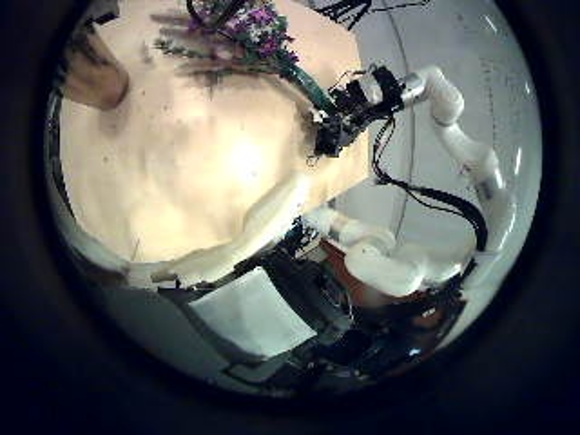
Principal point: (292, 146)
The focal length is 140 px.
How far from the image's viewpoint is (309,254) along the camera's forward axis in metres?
1.40

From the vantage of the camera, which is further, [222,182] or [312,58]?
[312,58]

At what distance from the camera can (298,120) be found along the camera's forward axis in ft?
1.30

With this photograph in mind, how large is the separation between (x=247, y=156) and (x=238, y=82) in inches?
7.03

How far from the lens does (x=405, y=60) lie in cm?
67.9

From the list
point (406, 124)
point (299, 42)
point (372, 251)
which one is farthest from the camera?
point (406, 124)

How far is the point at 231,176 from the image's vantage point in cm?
29.8

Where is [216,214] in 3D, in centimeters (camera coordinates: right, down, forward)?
(-18.0, 16.2, 27.9)

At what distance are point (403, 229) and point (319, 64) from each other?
1.36 m

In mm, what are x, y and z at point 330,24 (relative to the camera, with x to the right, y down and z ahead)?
(174, -550, 467)

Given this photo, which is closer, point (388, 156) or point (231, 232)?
point (231, 232)

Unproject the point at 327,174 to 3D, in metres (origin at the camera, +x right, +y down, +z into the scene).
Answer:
(0.127, 0.102, 0.483)

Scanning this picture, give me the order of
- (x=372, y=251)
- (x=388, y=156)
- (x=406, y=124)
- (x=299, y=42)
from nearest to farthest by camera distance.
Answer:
(x=372, y=251)
(x=299, y=42)
(x=406, y=124)
(x=388, y=156)

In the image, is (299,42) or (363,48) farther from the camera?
(363,48)

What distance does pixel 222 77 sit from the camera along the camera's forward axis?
0.27 m

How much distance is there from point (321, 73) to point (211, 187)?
0.48 m

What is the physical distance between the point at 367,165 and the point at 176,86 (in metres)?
0.82

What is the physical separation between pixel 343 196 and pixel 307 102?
1.28 m

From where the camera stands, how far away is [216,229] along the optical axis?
27.8 centimetres

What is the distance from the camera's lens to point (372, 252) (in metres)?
0.23

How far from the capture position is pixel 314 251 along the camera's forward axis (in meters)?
1.44

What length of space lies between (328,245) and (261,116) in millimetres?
1768

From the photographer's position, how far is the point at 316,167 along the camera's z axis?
450mm
